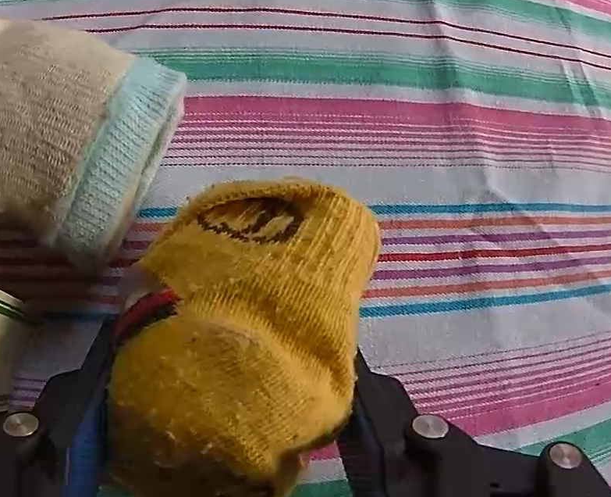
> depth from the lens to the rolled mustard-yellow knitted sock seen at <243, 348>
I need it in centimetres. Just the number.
8.2
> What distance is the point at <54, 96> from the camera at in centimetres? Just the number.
9.2
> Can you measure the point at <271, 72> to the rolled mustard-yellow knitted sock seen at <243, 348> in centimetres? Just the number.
10.1
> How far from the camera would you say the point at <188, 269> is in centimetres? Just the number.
9.4
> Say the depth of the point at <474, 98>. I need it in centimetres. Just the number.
16.2
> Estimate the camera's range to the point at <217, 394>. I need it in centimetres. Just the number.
7.9
